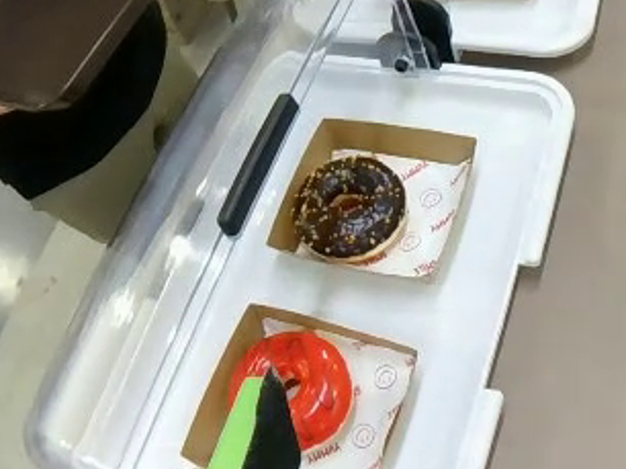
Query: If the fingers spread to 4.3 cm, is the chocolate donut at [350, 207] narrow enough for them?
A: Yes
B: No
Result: B: No
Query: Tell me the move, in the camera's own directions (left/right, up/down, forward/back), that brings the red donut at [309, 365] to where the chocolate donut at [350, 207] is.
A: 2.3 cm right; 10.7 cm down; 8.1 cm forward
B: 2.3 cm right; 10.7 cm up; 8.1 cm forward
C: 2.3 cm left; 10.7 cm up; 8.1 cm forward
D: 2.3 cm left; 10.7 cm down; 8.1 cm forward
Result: B: 2.3 cm right; 10.7 cm up; 8.1 cm forward
